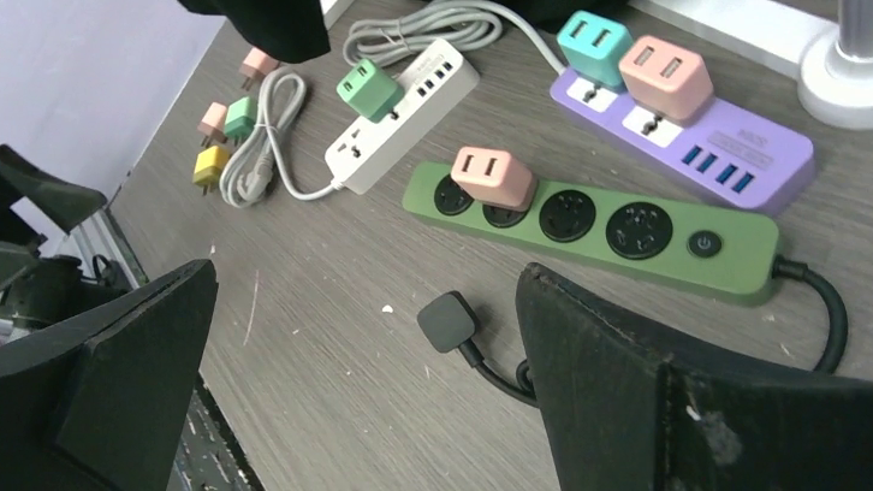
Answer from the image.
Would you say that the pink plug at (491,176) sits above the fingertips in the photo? Yes.
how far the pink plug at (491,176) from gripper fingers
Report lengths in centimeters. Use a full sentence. The straight-line distance between the gripper tips and the pink plug at (491,176) is 20 centimeters.
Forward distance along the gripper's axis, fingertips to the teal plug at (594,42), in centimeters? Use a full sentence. Depth-wise, along the approach, the teal plug at (594,42) lies in front of the fingers by 20 centimeters.
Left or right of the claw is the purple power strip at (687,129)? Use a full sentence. Relative to the end effector, the purple power strip at (687,129) falls on the right.
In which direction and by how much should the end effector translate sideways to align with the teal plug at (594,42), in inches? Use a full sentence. For the fingers to line up with the teal plug at (594,42), the hand should shift 6 inches to the right.
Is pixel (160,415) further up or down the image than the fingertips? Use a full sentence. In the image, pixel (160,415) appears further down.
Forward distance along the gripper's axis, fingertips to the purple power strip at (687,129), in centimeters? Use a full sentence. The fingertips would draw even with the purple power strip at (687,129) after a forward move of 15 centimeters.
